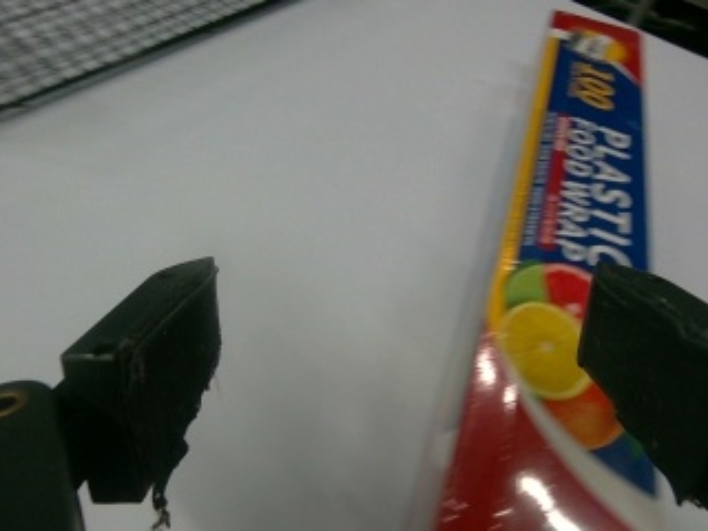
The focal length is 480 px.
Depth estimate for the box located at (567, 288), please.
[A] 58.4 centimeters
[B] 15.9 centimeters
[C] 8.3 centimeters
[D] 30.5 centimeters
B
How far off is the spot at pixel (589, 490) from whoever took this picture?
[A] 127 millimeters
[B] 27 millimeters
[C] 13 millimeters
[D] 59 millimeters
A
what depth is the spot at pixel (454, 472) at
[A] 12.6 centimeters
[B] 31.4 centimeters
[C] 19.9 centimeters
A
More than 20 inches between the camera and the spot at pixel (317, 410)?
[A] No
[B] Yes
A
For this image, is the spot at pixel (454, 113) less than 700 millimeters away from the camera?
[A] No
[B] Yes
B
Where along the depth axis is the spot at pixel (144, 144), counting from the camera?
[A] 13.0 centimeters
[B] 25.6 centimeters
B
